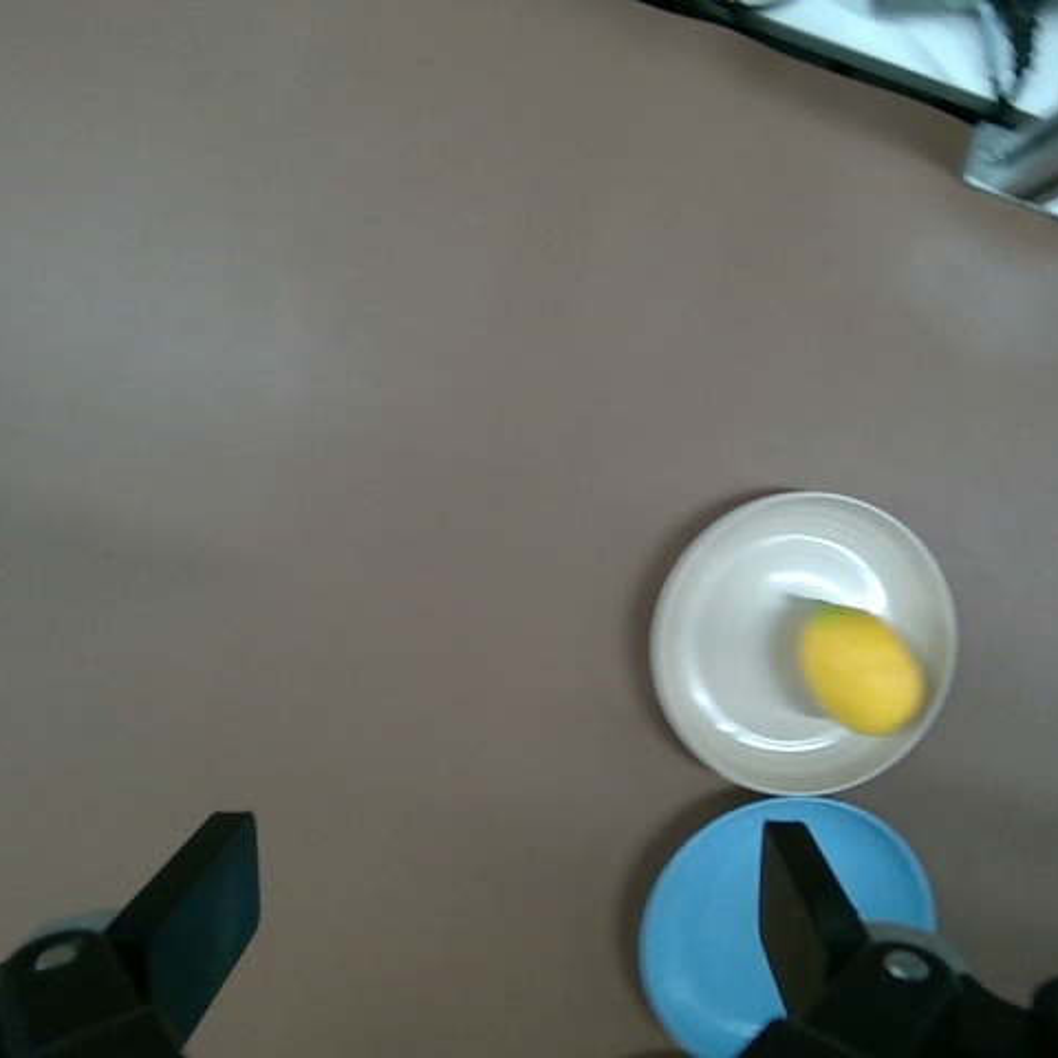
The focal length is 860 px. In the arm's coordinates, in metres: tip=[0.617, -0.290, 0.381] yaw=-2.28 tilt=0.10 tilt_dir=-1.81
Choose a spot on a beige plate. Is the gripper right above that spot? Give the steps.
Beige plate: pixel (735, 662)
Spot straight below the gripper: (498, 609)
Gap right in the picture ~ 0.154 m
Gap up in the picture ~ -0.039 m
Picture right, in the arm's axes = (cos(yaw), sin(yaw)) = (cos(-2.28), sin(-2.28)) = (-0.651, -0.759)
Picture up, in the arm's axes = (-sin(yaw), cos(yaw)) = (0.759, -0.651)
Move = gap right * picture right + gap up * picture up = 0.154 * (-0.651, -0.759) + (-0.039) * (0.759, -0.651) = (-0.130, -0.091) m
New position = tip + move = (0.617, -0.290) + (-0.130, -0.091) = (0.487, -0.381) m
Length of the move = sqrt((-0.130)**2 + (-0.091)**2) = 0.159 m
Lined up (within 0.02 m)? 0.159 >= 0.02, so no
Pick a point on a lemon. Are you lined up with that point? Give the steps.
Lemon: pixel (862, 671)
Spot straight below the gripper: (498, 609)
Gap right in the picture ~ 0.216 m
Gap up in the picture ~ -0.037 m
Picture right, in the arm's axes = (cos(yaw), sin(yaw)) = (cos(-2.28), sin(-2.28)) = (-0.651, -0.759)
Picture up, in the arm's axes = (-sin(yaw), cos(yaw)) = (0.759, -0.651)
Move = gap right * picture right + gap up * picture up = 0.216 * (-0.651, -0.759) + (-0.037) * (0.759, -0.651) = (-0.169, -0.140) m
New position = tip + move = (0.617, -0.290) + (-0.169, -0.140) = (0.448, -0.430) m
Length of the move = sqrt((-0.169)**2 + (-0.140)**2) = 0.219 m
Lined up (within 0.02 m)? 0.219 >= 0.02, so no
